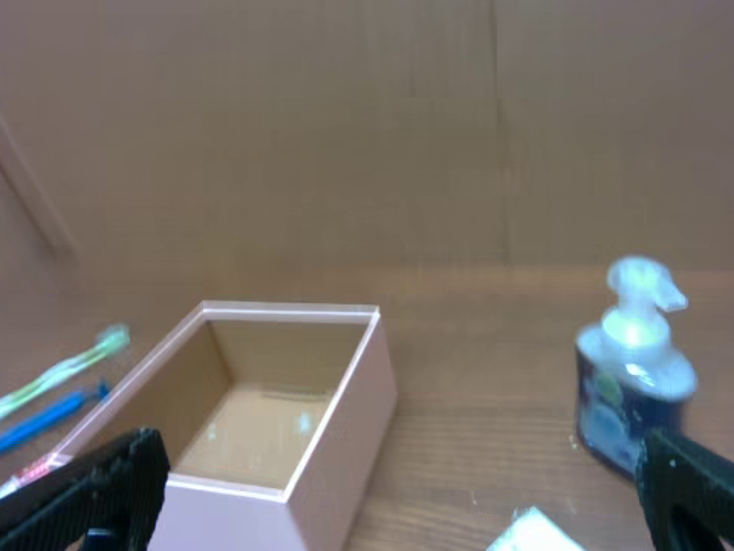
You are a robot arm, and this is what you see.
<question>How distant is the spot at pixel (496, 305) from the spot at pixel (621, 519), in cm? No need to be exact. Spell it out.</question>
<answer>Twenty-eight centimetres</answer>
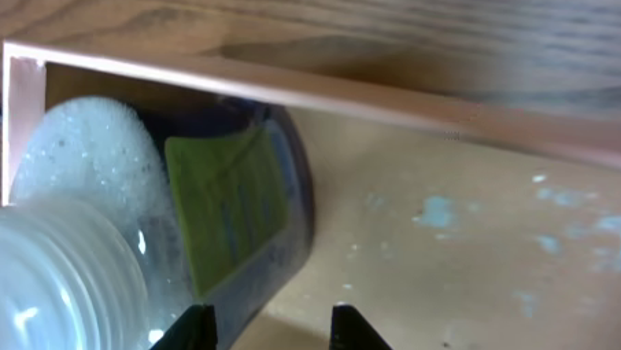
<question>How distant is the spot at pixel (373, 15) from the spot at pixel (118, 286), in cm? No need to be exact. Spell it out.</question>
<answer>Thirteen centimetres</answer>
